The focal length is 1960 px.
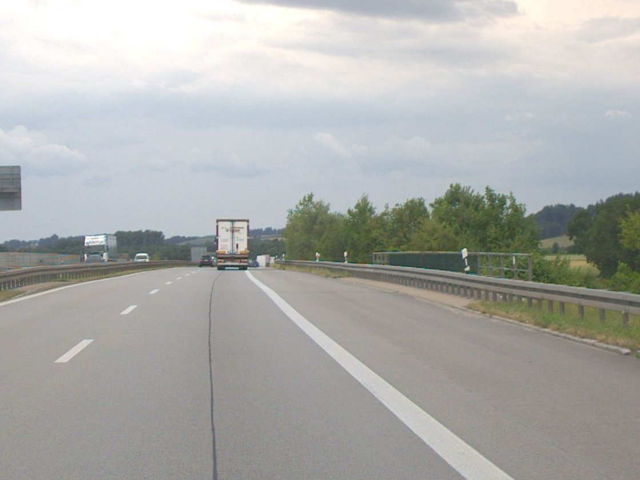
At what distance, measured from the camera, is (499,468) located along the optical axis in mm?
13500

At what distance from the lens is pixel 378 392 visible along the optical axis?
65.2 ft

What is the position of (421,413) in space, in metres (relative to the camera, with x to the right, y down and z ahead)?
(0.91, 1.56, 17.75)

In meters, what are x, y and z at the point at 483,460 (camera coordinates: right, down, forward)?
(1.15, 1.55, 13.87)

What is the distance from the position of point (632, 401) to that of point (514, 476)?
6.33 metres

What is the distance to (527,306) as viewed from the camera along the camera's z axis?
39.5m

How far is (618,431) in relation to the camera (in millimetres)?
16176

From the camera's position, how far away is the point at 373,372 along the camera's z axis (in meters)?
22.9

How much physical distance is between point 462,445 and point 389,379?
6813mm

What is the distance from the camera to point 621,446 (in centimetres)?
1501

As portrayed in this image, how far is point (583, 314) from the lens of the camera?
3638 centimetres

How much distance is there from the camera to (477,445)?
49.2 feet

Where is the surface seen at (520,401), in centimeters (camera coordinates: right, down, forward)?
(194, 156, 1910)

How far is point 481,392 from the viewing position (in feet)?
66.0
